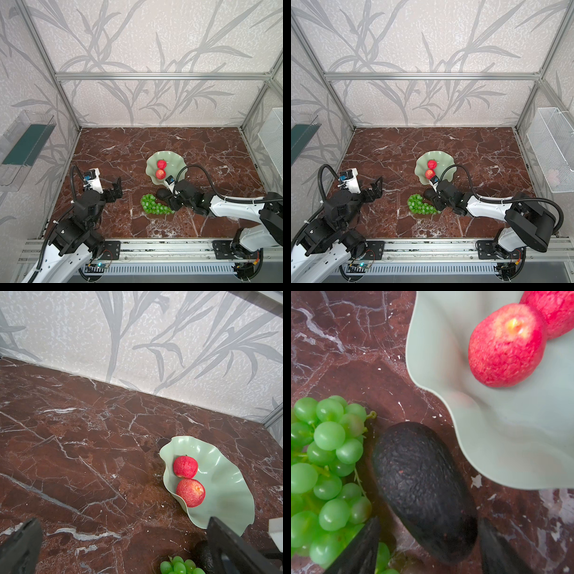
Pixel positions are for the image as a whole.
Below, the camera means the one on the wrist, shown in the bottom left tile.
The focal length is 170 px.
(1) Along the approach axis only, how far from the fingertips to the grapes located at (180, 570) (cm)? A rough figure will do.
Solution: Roughly 8 cm
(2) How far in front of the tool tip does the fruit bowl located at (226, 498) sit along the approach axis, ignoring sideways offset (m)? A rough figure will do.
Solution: Roughly 0.23 m
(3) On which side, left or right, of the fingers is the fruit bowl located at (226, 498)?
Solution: Right
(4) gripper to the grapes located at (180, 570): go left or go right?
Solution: Right
